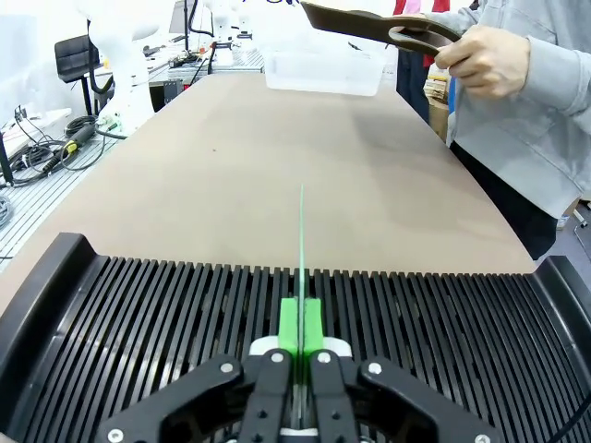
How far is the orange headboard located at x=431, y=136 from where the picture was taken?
Can't see any orange headboard

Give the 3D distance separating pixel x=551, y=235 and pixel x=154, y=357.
~621 millimeters

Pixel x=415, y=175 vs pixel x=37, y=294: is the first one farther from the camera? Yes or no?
Yes

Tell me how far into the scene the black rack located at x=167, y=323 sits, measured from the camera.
~209 millimeters

